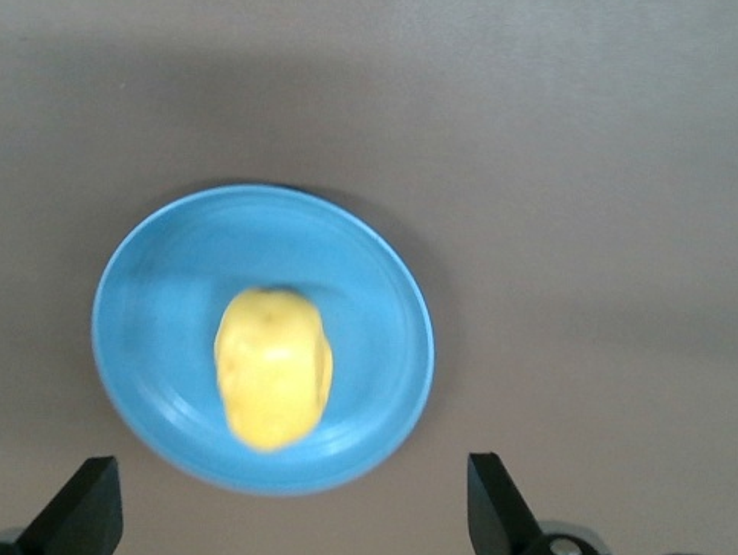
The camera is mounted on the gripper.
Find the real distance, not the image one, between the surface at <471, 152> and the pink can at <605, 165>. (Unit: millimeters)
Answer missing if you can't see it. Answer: missing
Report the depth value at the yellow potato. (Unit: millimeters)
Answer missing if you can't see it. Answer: 307 mm
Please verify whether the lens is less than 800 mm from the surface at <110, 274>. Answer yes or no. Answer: Yes
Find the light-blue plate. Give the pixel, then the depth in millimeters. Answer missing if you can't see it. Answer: <145, 344>, 358 mm
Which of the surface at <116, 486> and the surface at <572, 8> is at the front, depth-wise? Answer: The surface at <116, 486>
